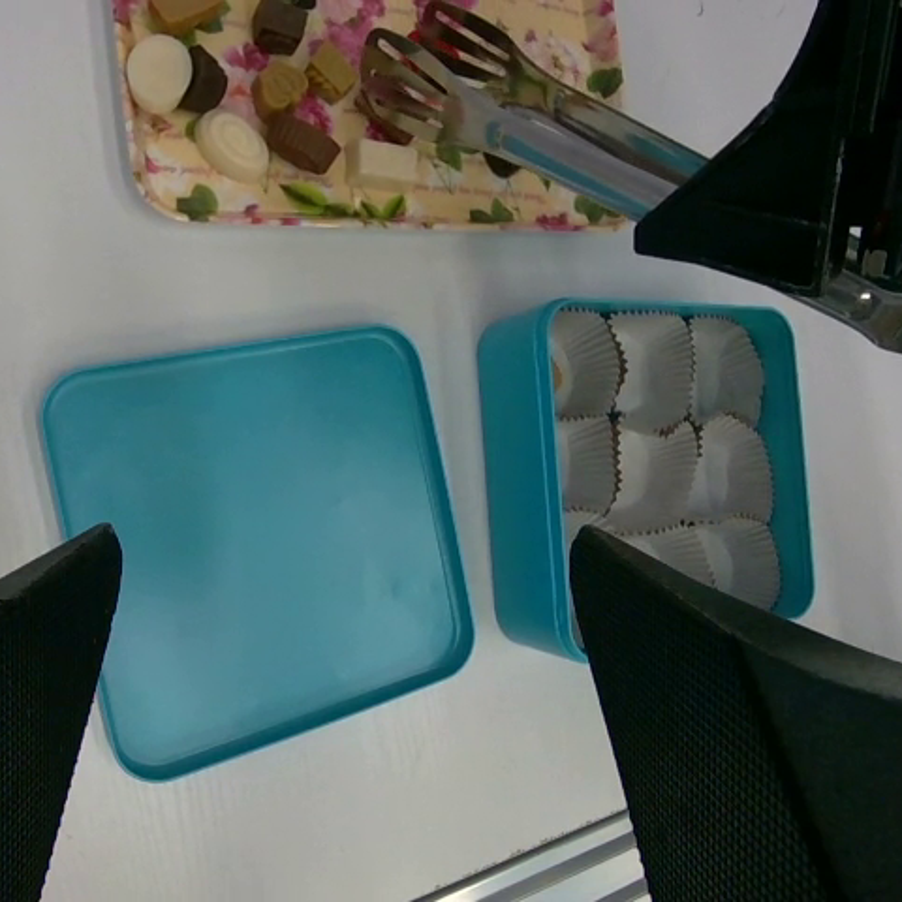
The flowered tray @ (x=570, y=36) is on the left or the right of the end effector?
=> right
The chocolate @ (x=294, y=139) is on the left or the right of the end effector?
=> left
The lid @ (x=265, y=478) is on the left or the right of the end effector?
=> left
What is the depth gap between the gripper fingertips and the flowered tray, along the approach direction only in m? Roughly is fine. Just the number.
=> 0.40
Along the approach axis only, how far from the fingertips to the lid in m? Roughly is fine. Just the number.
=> 0.14
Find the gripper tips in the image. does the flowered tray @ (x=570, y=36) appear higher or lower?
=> higher
